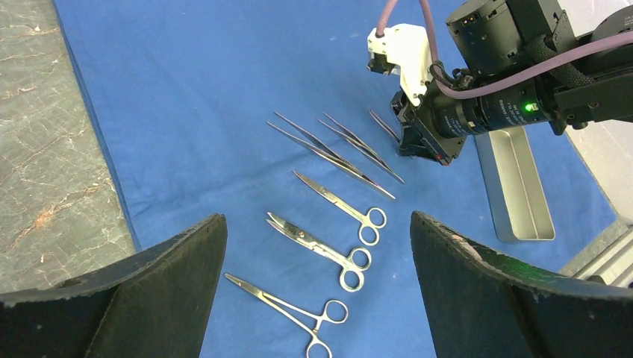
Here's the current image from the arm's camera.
[request] How far forward along the gripper's pointing direction does the scissors located at 262,294 sit relative to the gripper's fingertips?
[reply] 4.0 cm.
[request] lateral offset of the scissors located at 262,294 from the gripper fingers?
[reply] 5.9 cm to the left.
[request] Does aligning the hand with the thin silver instrument located at 363,218 involve moving right?
[reply] Yes.
[request] What's the camera's distance to the thin silver instrument located at 363,218?
[reply] 40.6 cm.
